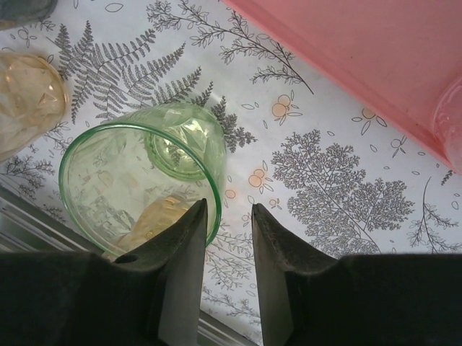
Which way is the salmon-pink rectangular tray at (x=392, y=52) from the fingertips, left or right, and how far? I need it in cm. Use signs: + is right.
10.0

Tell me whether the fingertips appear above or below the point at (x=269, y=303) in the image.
above

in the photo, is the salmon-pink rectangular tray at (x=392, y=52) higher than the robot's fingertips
yes

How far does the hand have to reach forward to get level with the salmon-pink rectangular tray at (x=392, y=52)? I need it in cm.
8.7

